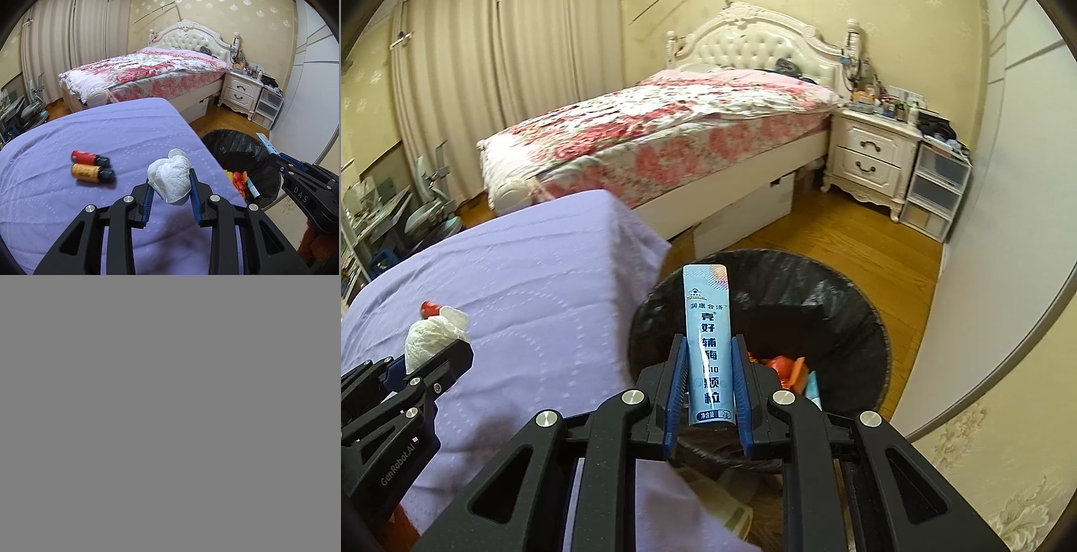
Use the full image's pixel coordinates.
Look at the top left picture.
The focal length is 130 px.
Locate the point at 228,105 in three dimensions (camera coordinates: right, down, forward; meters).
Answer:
(0.811, -0.517, 1.654)

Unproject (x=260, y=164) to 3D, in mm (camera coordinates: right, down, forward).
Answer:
(290, 74, 344)

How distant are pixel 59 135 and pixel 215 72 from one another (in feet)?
4.727

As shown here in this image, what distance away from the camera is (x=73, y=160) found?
0.167 meters

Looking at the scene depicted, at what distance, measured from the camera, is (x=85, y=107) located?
0.490 m

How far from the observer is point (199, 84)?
1.101 metres

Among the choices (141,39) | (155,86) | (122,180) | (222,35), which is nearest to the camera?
(122,180)

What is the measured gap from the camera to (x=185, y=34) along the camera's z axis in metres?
1.698

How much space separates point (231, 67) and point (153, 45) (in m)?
1.711

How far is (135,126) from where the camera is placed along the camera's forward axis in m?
0.263

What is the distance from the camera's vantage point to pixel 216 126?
1.380 meters

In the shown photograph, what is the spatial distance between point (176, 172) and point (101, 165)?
13.1cm

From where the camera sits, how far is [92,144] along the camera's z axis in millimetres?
219

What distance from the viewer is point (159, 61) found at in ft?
3.330

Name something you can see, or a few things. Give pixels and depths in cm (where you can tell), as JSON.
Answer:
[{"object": "lavender-covered bench", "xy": [64, 211]}, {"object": "black-lined bin", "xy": [244, 148], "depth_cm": 38.0}, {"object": "crumpled white tissue", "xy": [169, 180], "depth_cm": 8.9}]

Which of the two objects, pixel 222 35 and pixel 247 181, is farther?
pixel 222 35

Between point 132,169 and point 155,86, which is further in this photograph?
point 155,86

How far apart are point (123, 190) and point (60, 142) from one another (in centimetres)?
20.3
